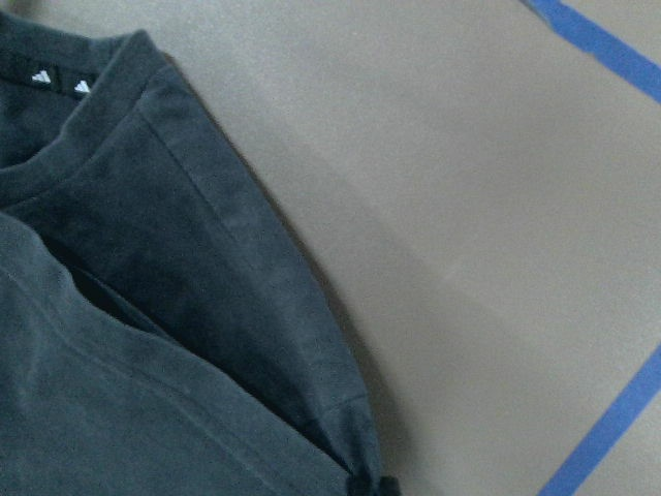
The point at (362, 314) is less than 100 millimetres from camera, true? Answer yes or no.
No.
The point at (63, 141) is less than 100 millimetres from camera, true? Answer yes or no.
No.
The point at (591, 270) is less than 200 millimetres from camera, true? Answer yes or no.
Yes.
